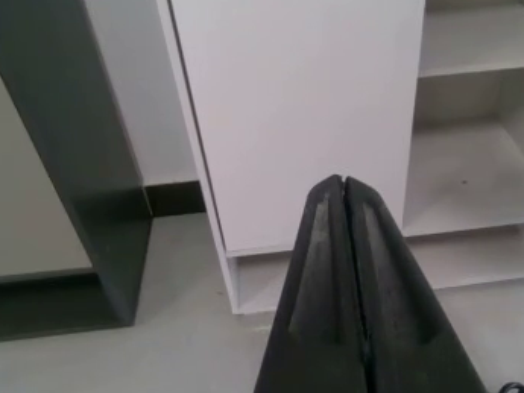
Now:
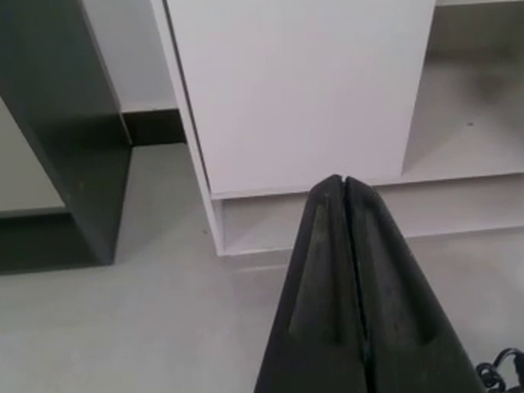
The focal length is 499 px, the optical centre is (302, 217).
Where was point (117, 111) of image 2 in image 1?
[140, 184]
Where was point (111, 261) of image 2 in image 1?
[132, 323]
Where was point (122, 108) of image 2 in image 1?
[144, 181]
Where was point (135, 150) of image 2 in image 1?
[156, 221]
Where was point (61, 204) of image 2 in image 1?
[88, 264]
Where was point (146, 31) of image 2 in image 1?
[168, 112]
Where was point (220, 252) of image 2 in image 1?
[235, 310]
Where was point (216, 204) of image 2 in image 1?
[231, 261]
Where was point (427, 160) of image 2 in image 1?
[426, 214]
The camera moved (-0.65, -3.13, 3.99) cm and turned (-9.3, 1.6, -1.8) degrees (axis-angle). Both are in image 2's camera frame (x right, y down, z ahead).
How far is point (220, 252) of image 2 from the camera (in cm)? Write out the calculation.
Match in image 1: (235, 310)
Lens distortion: small
Corrected for the turn = (235, 310) rotated by (9.3, -1.6, 1.8) degrees = (220, 226)
Shift in y = 226 - 252 = -26 px
Pixels from centre = 226 - 217 = 9 px
Depth = (focal length * move down - pixels from centre * move ahead) / shift = (499 * (-3.13) - 9 * 3.99) / (-26) = (-1561.87 - 35.91) / (-26) = -1597.78 / (-26) = 61.5 cm
